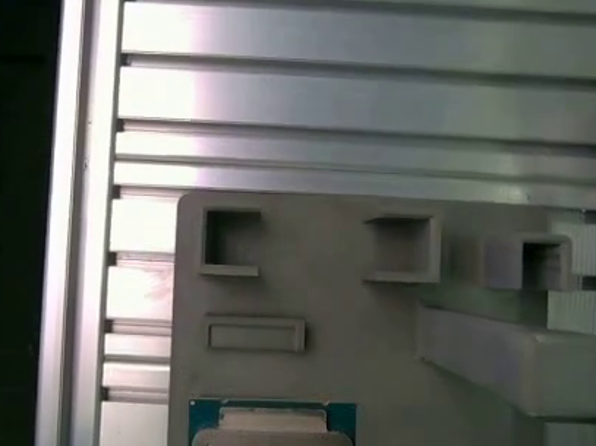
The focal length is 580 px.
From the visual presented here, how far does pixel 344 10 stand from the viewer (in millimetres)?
358

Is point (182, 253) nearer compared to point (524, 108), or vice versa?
point (182, 253)

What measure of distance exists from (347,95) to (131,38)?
0.134 m

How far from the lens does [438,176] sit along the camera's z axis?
1.174ft

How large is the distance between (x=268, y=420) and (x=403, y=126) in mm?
238

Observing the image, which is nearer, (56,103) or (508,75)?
(56,103)

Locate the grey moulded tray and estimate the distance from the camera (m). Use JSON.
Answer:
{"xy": [355, 315], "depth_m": 0.339}

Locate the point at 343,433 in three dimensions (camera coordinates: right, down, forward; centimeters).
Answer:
(1.3, 5.9, 16.2)

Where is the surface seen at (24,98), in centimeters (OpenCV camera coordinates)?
(-55.6, -25.4, 113.6)

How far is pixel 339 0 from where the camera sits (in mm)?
358

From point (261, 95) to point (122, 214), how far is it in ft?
0.357

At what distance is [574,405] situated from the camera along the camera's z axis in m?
0.205

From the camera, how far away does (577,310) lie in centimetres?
36.0

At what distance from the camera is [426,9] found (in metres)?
0.363

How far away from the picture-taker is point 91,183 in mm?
335

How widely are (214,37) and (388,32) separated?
4.11 inches

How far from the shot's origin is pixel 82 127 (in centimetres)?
33.8
